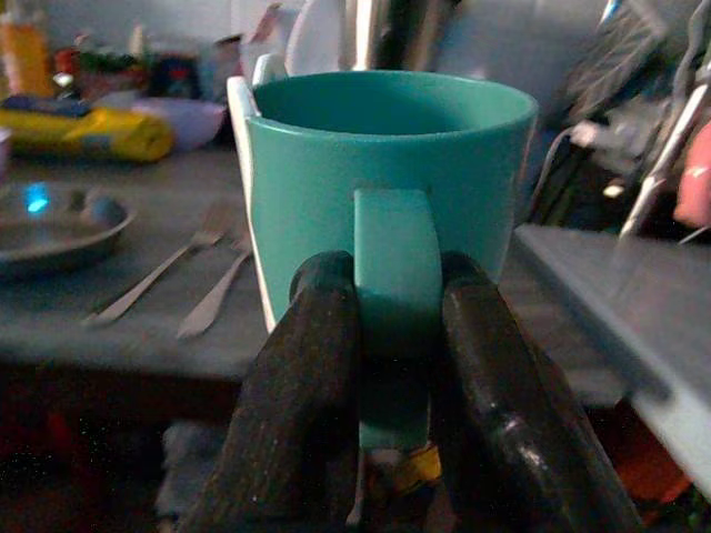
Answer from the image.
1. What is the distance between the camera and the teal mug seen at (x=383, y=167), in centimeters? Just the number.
8.9
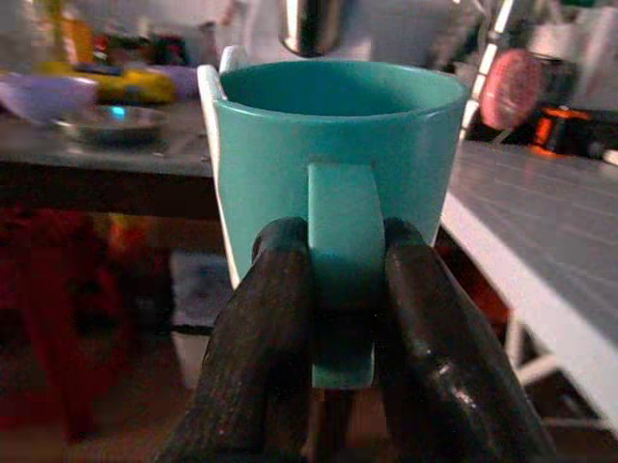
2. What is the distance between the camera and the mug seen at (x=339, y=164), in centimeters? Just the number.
8.9
